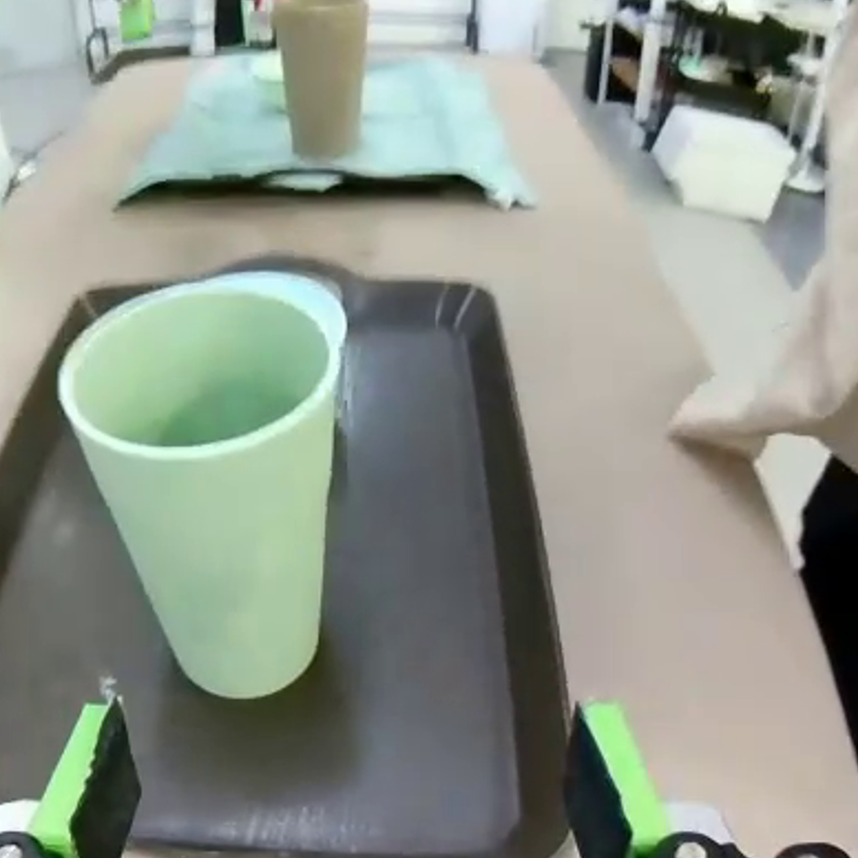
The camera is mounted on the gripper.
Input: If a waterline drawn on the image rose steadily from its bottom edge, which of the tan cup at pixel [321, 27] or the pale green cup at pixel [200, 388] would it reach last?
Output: the tan cup
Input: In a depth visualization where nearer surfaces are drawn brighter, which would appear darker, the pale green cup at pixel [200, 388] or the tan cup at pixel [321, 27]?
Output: the tan cup
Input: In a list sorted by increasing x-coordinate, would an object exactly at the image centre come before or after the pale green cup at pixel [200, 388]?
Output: after
